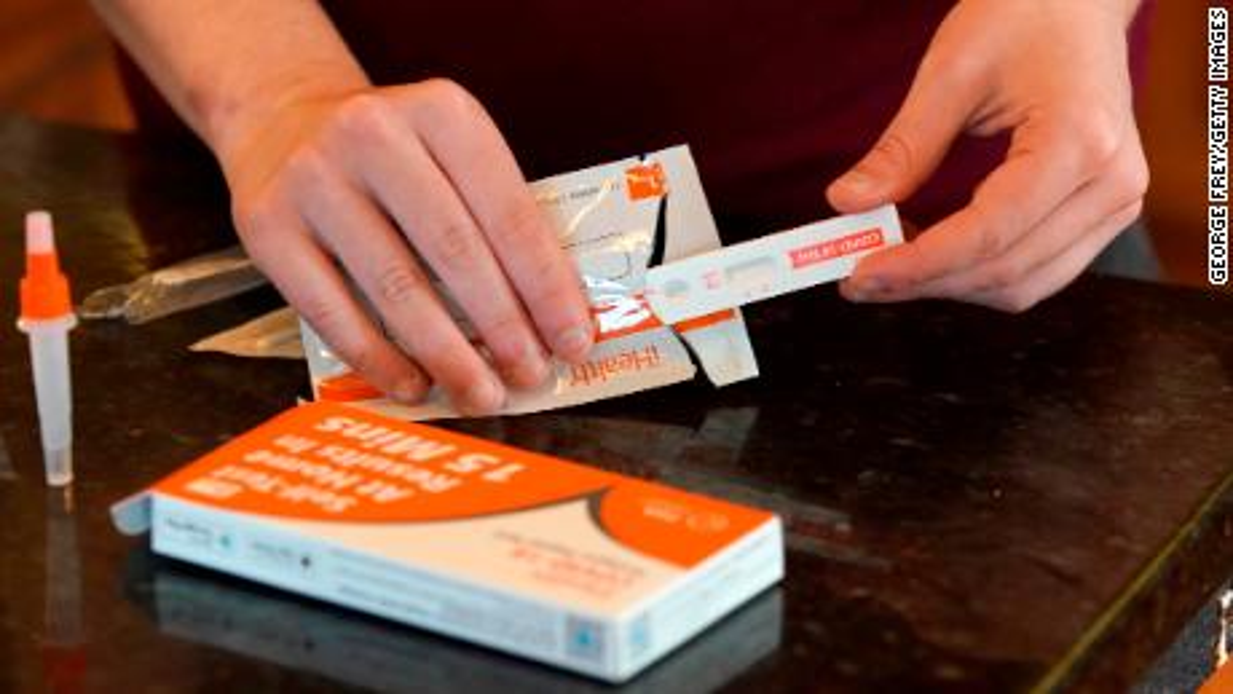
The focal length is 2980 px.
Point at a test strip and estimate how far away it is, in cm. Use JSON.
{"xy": [767, 266], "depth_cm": 80.8}
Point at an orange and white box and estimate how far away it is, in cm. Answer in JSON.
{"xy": [462, 537], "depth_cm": 68.0}
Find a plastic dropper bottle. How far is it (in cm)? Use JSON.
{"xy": [49, 344], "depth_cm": 76.1}
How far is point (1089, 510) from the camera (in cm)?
73.5
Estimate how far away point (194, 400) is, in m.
0.812
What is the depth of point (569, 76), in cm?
101.0
